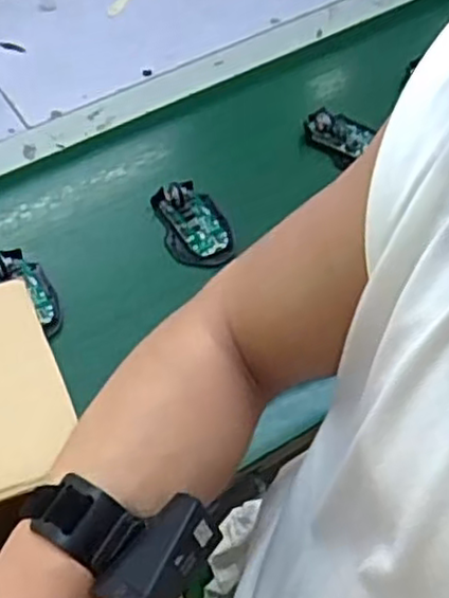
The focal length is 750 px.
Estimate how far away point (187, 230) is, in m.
0.830
